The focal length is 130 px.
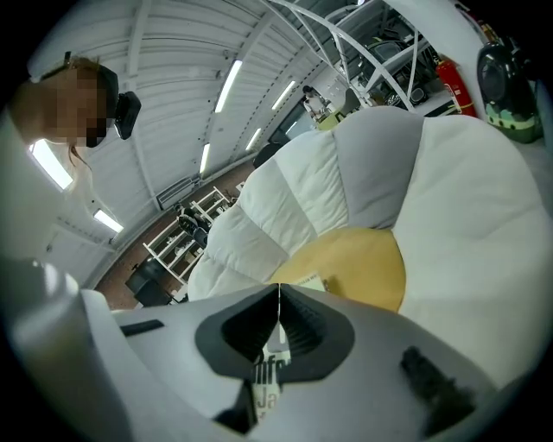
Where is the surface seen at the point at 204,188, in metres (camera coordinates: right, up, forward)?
(-3.042, 1.265, 4.799)

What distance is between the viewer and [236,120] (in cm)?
375.8

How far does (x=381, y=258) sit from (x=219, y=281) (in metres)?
0.442

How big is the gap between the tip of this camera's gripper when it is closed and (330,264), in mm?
210

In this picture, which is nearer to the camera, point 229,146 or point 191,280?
point 191,280

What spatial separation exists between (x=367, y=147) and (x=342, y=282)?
32.3 cm

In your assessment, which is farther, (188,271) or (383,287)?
(188,271)

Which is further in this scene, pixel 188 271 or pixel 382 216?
pixel 188 271

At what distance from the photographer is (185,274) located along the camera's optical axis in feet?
11.394

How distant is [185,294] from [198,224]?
2.899 metres

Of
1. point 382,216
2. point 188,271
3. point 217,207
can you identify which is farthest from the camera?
point 217,207

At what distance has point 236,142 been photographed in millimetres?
4944

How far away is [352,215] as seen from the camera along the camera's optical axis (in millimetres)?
347

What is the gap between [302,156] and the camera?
0.425 metres

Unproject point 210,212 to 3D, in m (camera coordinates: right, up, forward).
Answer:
(-2.546, 0.260, 4.488)

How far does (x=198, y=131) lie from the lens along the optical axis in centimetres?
294.2

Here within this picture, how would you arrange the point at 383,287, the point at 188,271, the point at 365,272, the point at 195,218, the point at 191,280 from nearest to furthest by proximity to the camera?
the point at 383,287 < the point at 365,272 < the point at 191,280 < the point at 195,218 < the point at 188,271

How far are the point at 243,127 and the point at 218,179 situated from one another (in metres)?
2.359

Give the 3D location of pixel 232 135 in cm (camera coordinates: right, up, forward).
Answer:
(-183.0, 323.3, 437.2)

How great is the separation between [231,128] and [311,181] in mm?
5054

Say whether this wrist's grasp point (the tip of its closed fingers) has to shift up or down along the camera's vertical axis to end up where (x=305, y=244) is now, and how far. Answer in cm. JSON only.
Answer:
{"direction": "down", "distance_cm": 3.3}

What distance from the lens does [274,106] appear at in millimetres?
3980

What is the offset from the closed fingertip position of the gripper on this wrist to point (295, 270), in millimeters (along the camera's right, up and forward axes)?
(52, -88, 242)

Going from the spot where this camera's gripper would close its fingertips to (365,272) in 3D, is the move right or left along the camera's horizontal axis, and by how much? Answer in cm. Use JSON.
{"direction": "right", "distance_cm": 15.9}

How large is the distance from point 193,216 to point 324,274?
3074 mm

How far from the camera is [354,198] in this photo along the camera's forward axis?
32.8 centimetres

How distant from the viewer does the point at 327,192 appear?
0.388 meters
